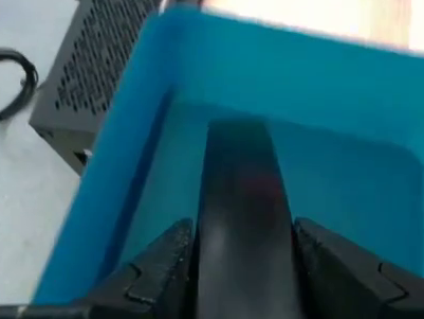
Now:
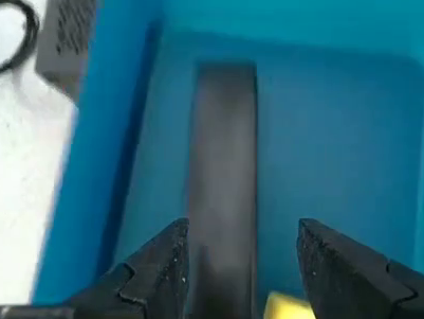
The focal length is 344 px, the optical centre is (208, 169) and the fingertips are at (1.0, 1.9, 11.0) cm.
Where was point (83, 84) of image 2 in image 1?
[102, 129]
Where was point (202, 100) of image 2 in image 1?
[219, 147]
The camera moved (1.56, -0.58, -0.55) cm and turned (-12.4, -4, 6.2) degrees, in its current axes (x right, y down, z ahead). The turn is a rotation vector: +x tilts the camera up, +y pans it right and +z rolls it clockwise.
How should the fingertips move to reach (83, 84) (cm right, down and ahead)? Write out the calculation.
Same point in image 1: (102, 129)
Lens distortion: small
With the camera's turn undone = (102, 129) rotated by (12.4, 4, -6.2) degrees = (116, 63)
Shift in x = 116 − 83 = 33 px
Pixels from centre = 116 − 208 = -92 px
Depth = (focal length × move right − pixels from centre × move ahead) / shift = (344 × 1.56 − (-92) × (-0.55)) / 33 = (536.64 − 50.6) / 33 = 486.04 / 33 = 14.7 cm
Right of the camera = (x − centre x) × depth / focal length = (83 − 208) × 14.7 / 344 = -5.3 cm
Down from the camera = (y − centre y) × depth / focal length = (84 − 169) × 14.7 / 344 = -3.6 cm
From the fingertips = (right, down, depth) − fingertips = (-5.3, -3.6, 14.7) − (1.0, 1.9, 11.0) = (-6.3, -5.5, 3.7) cm
Would closing now pinch that exact spot? no
